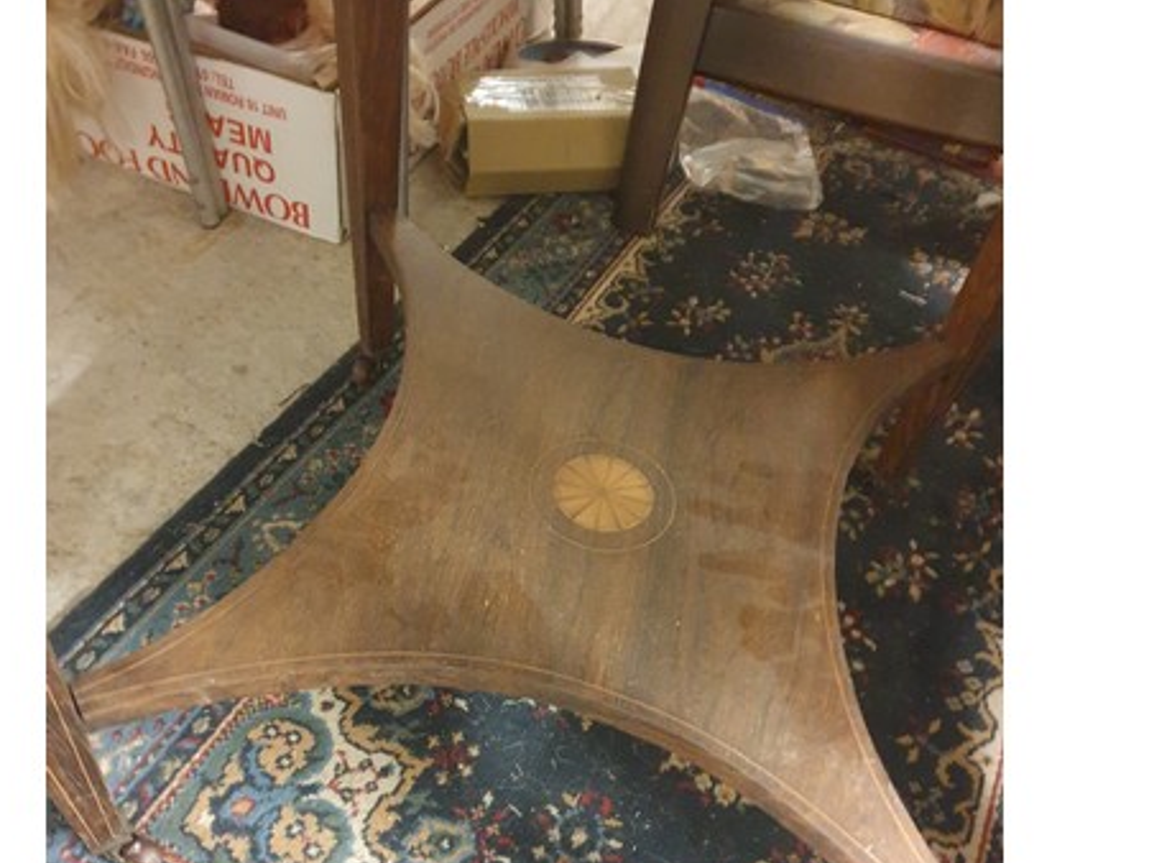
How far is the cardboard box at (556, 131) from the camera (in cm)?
132.6
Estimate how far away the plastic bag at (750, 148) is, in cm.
141.8
